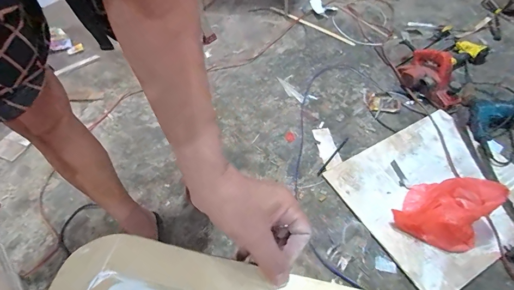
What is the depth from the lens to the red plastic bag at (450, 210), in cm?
78.8
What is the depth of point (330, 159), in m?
0.998
